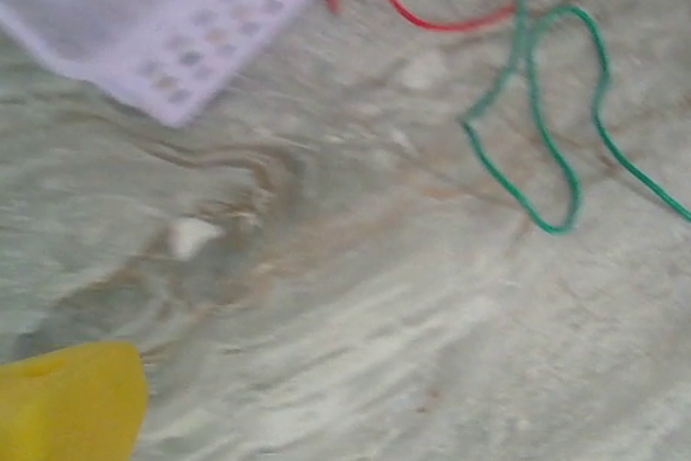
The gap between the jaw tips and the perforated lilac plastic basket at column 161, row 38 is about 0.176 m.
